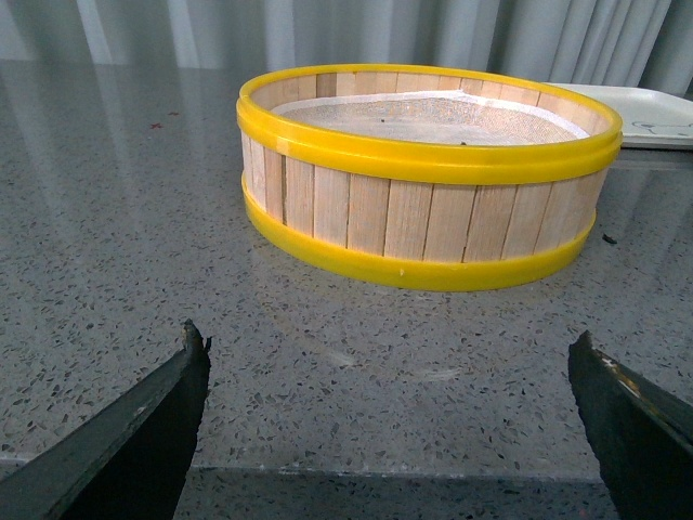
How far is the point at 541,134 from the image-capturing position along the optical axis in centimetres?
30.3

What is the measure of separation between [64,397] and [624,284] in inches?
9.56

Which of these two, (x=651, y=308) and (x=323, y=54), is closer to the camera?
(x=651, y=308)

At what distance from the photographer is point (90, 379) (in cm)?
14.7

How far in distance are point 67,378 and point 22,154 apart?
273 millimetres

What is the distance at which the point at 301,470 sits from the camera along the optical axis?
12.4cm

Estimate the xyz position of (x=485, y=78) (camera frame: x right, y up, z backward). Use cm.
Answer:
(10.9, 14.7, -33.6)

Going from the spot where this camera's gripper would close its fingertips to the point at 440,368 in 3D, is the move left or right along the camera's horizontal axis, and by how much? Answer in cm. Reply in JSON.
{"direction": "right", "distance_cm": 2.6}

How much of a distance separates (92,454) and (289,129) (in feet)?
0.498

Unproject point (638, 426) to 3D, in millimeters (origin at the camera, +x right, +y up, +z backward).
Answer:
(54, -29, -79)

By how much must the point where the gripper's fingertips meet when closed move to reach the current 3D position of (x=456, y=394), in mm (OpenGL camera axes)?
(29, -23, -47)

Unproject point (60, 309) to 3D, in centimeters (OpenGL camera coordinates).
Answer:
(-11.9, -1.8, -17.8)

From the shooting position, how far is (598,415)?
89 mm

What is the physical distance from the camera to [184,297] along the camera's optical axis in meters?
0.188

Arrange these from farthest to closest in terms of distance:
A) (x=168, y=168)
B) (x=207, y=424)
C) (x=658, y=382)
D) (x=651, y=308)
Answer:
(x=168, y=168) → (x=651, y=308) → (x=658, y=382) → (x=207, y=424)

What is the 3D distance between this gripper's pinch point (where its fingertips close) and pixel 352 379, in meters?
0.054

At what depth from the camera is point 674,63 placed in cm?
70.3

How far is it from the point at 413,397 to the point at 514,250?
0.288ft

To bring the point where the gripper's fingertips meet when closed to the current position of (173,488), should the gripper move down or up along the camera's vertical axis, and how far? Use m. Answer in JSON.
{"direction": "down", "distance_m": 0.022}

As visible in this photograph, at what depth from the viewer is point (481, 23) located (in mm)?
665

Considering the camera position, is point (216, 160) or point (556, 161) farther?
point (216, 160)

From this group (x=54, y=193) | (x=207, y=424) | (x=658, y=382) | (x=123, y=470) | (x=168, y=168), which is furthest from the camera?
(x=168, y=168)

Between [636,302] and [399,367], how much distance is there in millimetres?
124

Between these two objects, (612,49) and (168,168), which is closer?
(168,168)

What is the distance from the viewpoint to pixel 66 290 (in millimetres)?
189

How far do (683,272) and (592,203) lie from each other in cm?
6.5

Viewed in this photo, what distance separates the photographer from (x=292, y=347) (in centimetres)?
16.5
